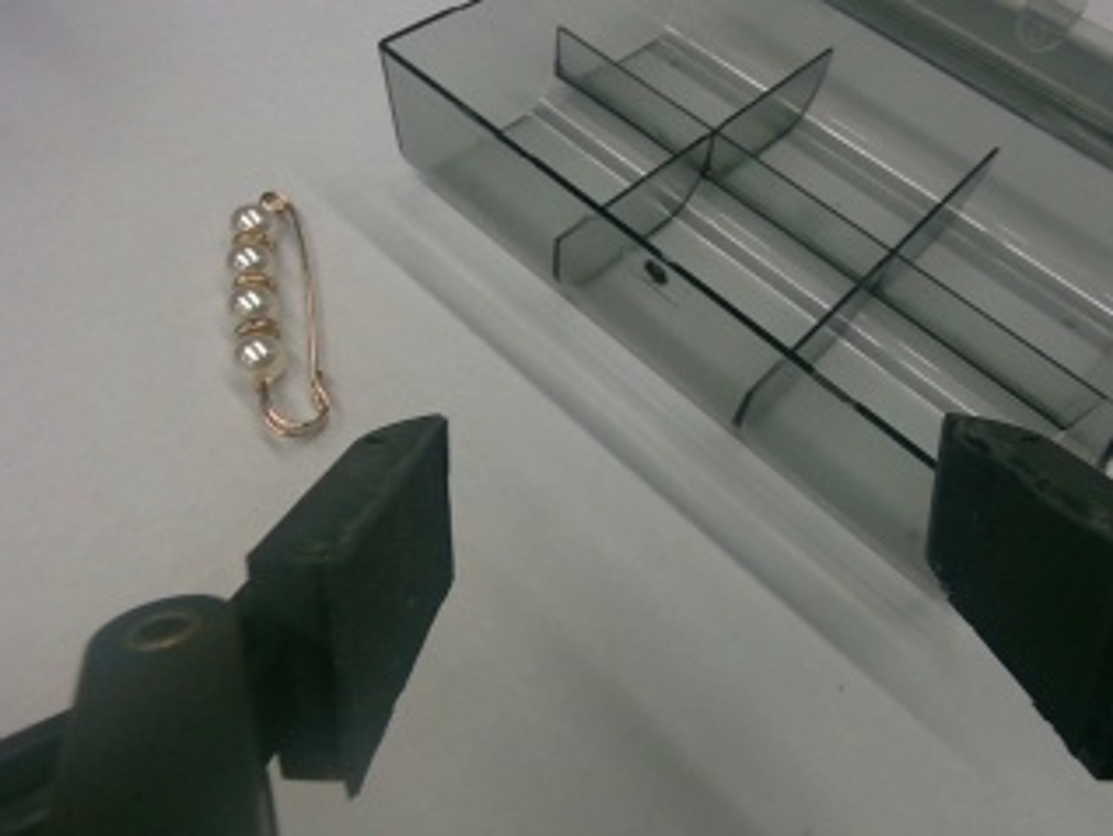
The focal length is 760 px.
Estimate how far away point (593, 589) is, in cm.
16.6
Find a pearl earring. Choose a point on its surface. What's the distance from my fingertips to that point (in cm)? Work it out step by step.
Where the fingertips would meet: pixel (682, 463), depth ≈ 11.2 cm
Pearl earring: pixel (260, 218), depth ≈ 20.5 cm
Ahead = object depth - fingertip depth = 20.5 - 11.2 = 9.3 cm
Right of the fingertips ≈ -10.6 cm
Down from the fingertips ≈ -6.1 cm
Distance = √(ahead² + right² + down²) = √(9.3² + (-10.6)² + (-6.1)²) = 15.4 cm
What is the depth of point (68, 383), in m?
0.177
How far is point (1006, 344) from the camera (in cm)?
20.4
